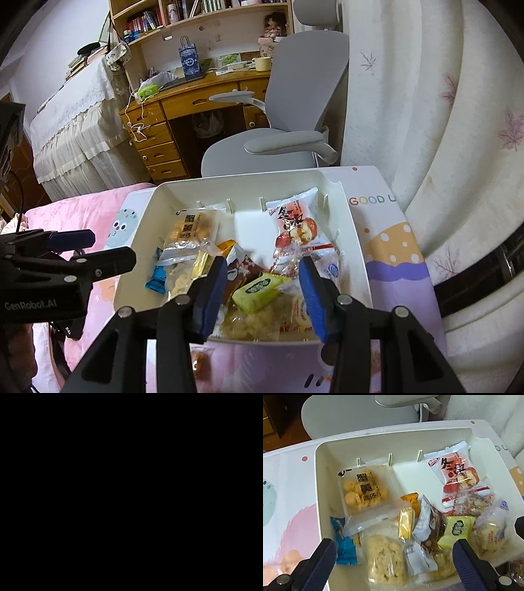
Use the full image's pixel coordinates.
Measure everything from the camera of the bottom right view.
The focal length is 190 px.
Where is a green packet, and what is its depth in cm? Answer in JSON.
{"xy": [456, 530], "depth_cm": 26.4}
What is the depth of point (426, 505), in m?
0.282
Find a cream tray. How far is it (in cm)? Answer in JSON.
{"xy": [323, 481], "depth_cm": 26.6}
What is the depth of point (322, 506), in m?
0.242
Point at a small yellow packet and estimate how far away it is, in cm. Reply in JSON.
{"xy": [406, 523], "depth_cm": 25.5}
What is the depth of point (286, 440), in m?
1.192
